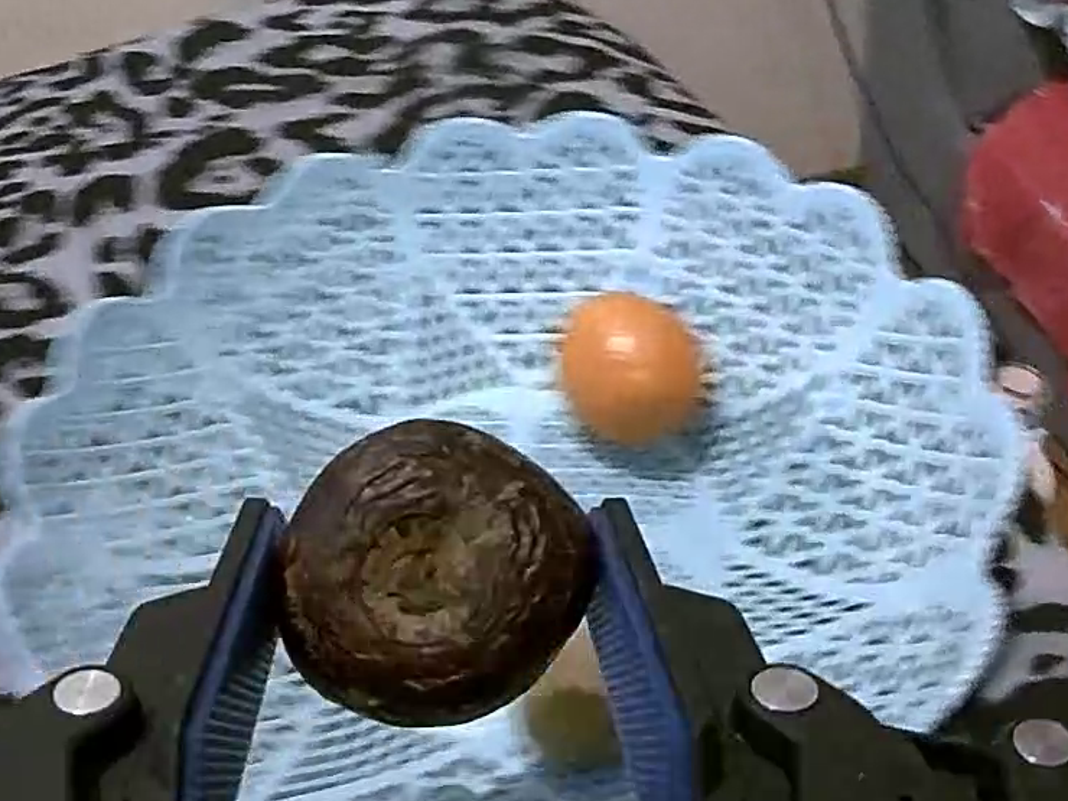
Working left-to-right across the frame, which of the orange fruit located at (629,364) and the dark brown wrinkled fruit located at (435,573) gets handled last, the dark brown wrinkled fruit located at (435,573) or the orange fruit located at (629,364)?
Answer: The orange fruit
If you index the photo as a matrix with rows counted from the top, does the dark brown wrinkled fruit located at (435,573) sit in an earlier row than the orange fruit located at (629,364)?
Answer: No
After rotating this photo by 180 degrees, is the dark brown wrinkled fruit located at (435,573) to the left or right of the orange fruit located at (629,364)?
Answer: Right
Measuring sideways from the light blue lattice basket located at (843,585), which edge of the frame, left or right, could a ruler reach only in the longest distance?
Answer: Left
